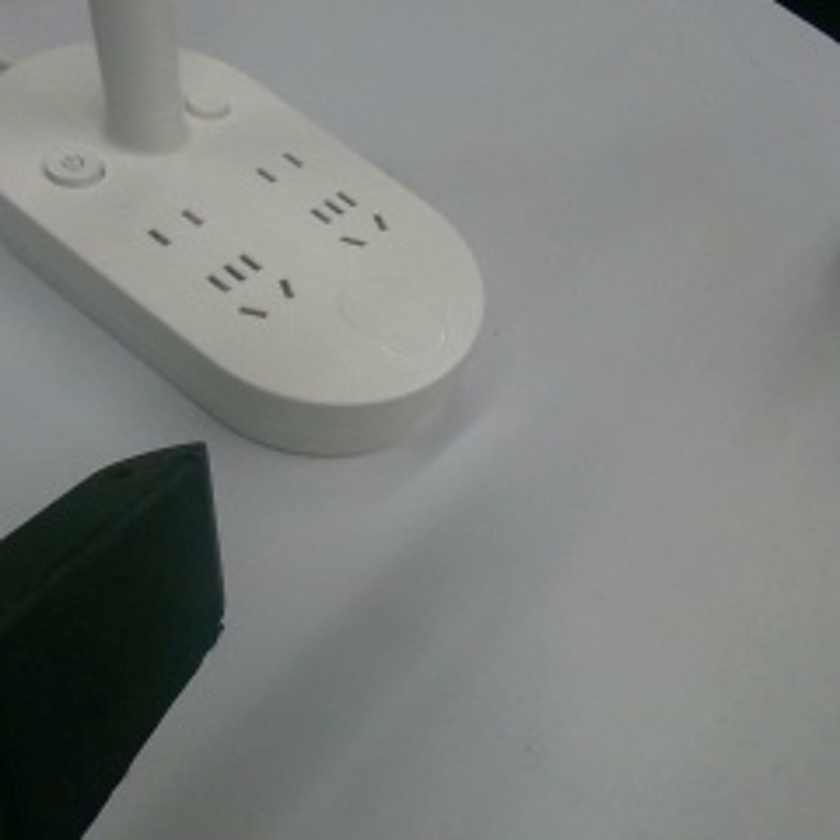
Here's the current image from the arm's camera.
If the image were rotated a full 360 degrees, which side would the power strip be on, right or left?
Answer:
Left.
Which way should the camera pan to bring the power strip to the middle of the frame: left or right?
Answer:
Left.
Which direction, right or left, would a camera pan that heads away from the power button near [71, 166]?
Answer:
Right.
